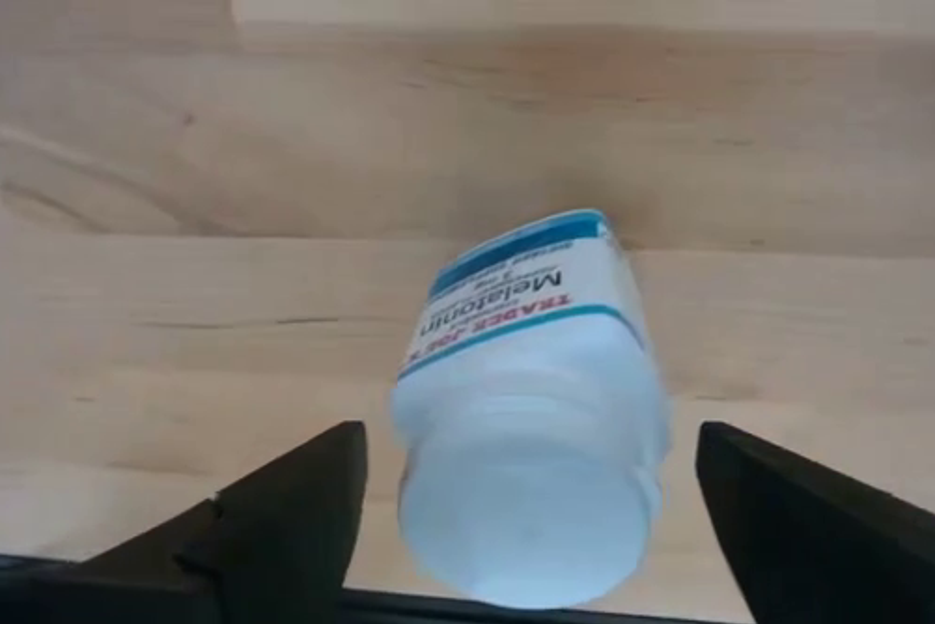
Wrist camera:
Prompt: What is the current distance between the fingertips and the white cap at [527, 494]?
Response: My estimate: 2.5 cm.

